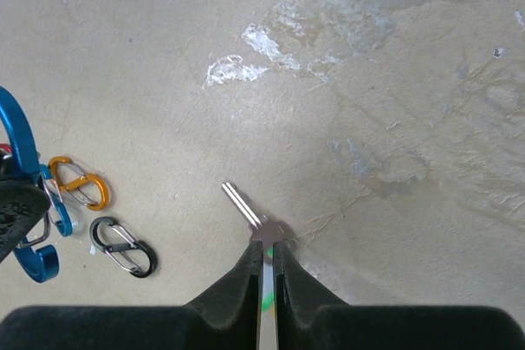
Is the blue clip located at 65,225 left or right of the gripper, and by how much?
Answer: 13 cm left
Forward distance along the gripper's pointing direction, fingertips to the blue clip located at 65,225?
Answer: Roughly 5 cm
